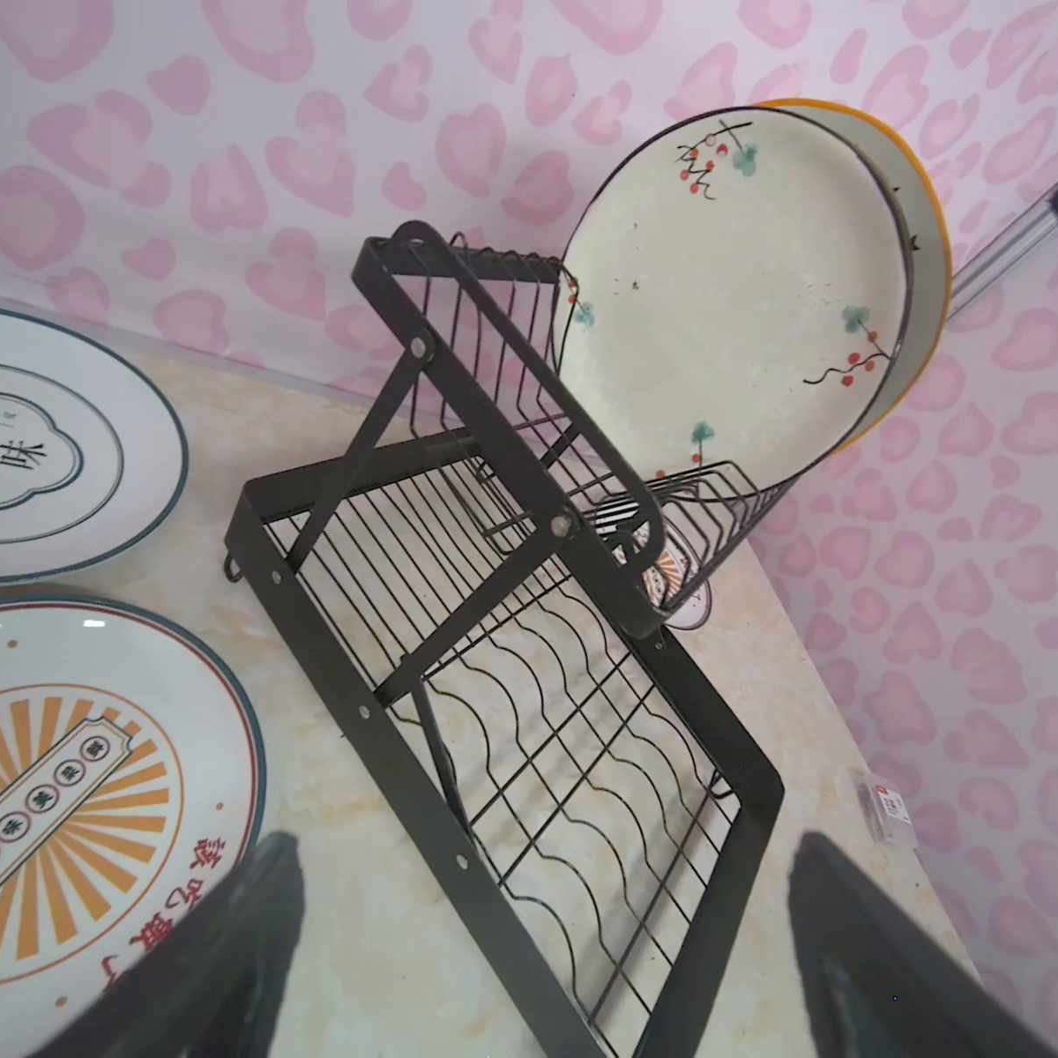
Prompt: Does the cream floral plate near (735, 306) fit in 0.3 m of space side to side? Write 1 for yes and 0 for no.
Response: 1

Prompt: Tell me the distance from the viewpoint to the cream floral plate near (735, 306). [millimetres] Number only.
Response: 351

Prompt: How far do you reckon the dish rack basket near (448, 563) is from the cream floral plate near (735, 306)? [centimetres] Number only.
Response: 29.7

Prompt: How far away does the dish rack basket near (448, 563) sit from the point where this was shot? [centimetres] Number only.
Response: 51.4

